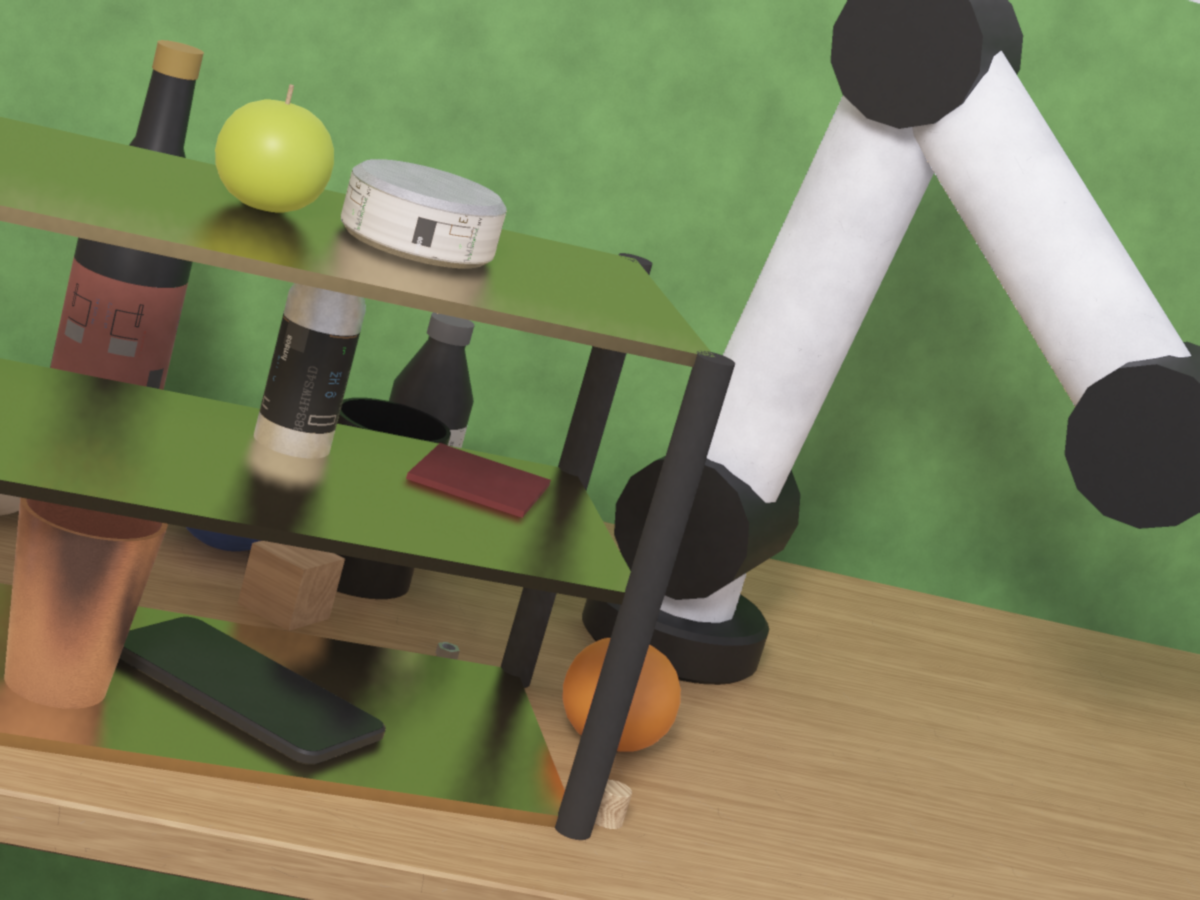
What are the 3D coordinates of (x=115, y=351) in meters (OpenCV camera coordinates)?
(-0.316, -0.064, 1.506)

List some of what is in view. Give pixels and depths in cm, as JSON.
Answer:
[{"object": "can", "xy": [423, 214], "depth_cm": 119.6}, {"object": "tile", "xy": [479, 479], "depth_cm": 132.3}]

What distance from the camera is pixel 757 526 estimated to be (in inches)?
58.84

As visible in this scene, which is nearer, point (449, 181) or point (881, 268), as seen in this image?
point (449, 181)

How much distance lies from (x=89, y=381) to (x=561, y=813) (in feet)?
1.187

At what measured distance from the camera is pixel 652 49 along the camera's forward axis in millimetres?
1783

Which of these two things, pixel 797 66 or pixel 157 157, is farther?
pixel 797 66

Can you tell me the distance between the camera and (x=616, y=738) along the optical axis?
124.5cm

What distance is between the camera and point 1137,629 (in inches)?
78.62

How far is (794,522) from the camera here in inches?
61.68

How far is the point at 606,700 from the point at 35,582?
30.6 cm

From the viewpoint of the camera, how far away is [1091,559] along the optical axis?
6.463 ft

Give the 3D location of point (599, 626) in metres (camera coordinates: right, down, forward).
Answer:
(0.000, 0.117, 1.533)

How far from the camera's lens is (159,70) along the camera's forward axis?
1476mm

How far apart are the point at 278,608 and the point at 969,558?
0.741 m

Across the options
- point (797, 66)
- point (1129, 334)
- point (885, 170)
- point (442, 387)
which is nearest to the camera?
point (1129, 334)

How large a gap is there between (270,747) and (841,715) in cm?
44.7

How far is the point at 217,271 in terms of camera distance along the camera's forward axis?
1801 mm
